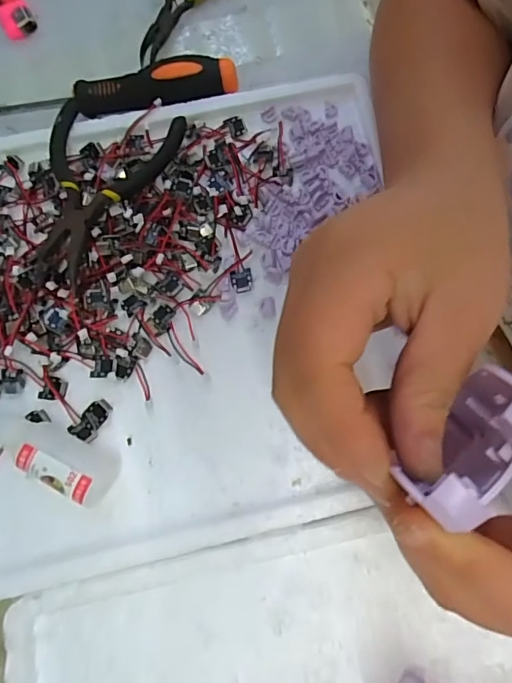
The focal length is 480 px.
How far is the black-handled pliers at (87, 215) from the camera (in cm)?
28.2
